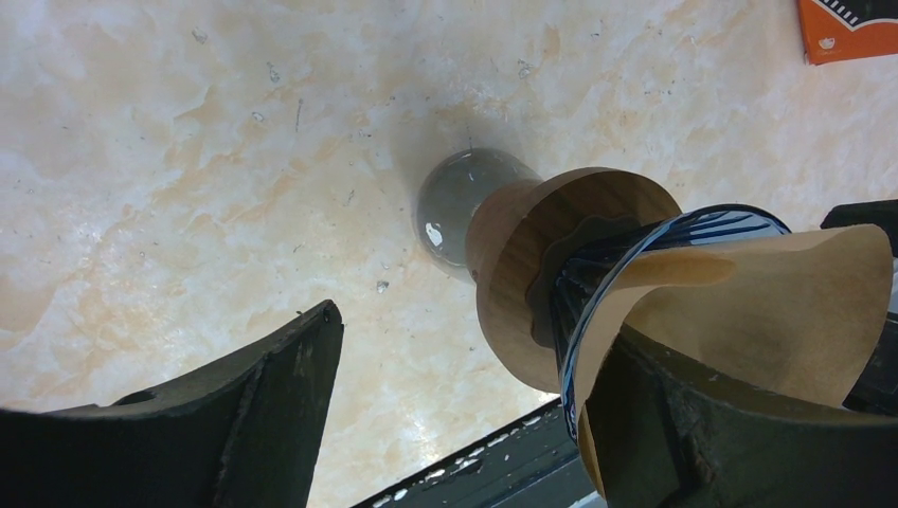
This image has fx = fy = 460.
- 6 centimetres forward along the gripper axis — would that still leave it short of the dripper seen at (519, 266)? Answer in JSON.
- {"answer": false}
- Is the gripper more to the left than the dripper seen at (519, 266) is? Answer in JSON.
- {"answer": true}
